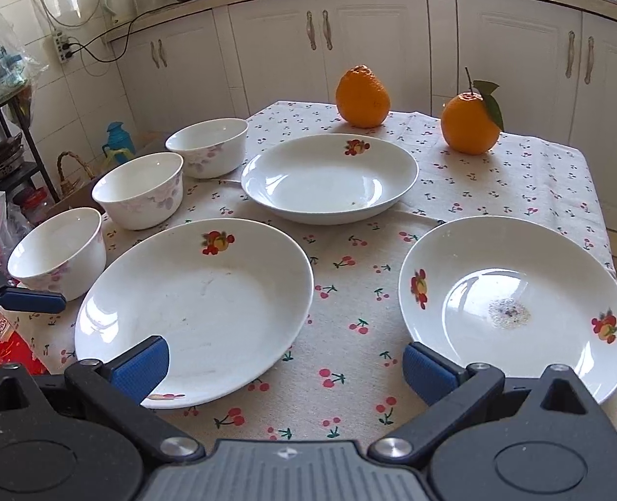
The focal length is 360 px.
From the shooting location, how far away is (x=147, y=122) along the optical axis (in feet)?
5.884

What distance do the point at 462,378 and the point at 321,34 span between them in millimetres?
1245

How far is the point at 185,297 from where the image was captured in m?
0.280

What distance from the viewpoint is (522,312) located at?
233 mm

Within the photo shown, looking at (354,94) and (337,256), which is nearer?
(337,256)

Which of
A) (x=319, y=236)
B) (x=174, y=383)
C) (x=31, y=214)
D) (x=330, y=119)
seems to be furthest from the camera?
(x=31, y=214)

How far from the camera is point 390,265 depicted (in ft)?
0.970

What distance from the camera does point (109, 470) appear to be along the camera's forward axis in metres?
0.042

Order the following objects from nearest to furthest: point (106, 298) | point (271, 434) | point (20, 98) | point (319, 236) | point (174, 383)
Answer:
point (271, 434) → point (174, 383) → point (106, 298) → point (319, 236) → point (20, 98)

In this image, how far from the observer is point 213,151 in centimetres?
40.2

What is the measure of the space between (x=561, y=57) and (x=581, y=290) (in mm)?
919

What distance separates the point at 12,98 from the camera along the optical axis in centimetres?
92.9

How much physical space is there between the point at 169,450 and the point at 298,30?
4.320 ft

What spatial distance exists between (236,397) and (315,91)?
1.227 meters

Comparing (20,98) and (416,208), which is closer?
(416,208)

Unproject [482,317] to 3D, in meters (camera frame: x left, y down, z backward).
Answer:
(-0.123, 0.047, -0.235)

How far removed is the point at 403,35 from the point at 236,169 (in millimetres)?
838

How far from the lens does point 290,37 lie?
3.720 ft

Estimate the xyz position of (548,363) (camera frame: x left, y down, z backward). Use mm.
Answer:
(-162, 73, -196)

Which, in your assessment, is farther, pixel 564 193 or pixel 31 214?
pixel 31 214

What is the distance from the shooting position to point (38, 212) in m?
1.211

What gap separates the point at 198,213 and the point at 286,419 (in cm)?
25.6

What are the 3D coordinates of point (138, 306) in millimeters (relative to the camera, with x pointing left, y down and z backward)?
(139, 46, -275)
